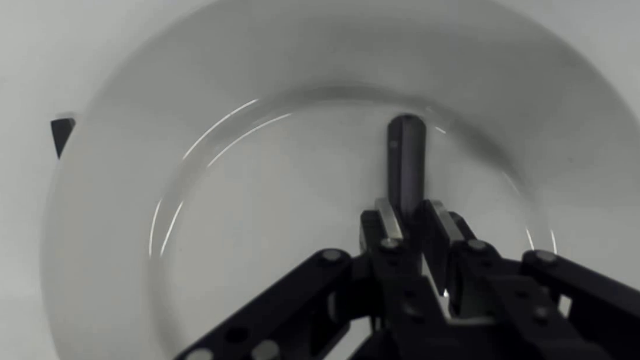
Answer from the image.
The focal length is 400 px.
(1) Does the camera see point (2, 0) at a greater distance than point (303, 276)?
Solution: Yes.
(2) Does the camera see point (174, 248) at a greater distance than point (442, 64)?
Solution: Yes.
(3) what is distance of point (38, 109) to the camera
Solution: Roughly 19.1 cm from the viewpoint.
